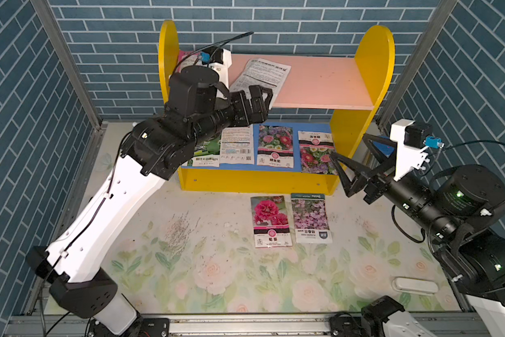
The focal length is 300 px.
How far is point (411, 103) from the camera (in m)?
1.086
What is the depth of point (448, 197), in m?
0.405
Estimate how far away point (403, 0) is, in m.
0.903
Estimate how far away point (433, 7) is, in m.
0.912
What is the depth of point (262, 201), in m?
0.992
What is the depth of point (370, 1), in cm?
89.9
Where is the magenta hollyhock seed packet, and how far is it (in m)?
(269, 212), 0.972 m
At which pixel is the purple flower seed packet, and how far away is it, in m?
(309, 210), 0.964 m
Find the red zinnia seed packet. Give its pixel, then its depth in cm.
(317, 150), 95.3 cm
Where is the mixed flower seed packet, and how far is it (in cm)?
(275, 144), 96.8 cm
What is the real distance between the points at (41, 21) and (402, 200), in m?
1.055
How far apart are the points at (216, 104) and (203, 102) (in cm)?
8.1
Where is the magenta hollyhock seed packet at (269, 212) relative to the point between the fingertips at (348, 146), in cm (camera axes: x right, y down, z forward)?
-9.2, 21.4, 41.1
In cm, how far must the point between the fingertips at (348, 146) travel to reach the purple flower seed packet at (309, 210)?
45.3
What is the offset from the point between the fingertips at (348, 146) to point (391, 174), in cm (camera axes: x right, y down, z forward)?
3.3, 4.4, -8.8
